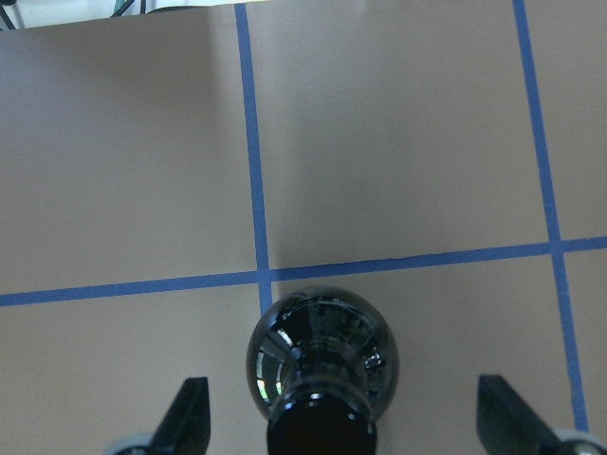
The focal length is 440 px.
1. What depth would a depth sensor at the camera report for the spot at pixel <529, 340>? (in cm)
35.3 centimetres
2. The spot at pixel <150, 336> — depth? (in cm)
36.0 centimetres
3. What's the camera's distance to the spot at pixel <432, 157>? (in cm)
37.0 centimetres
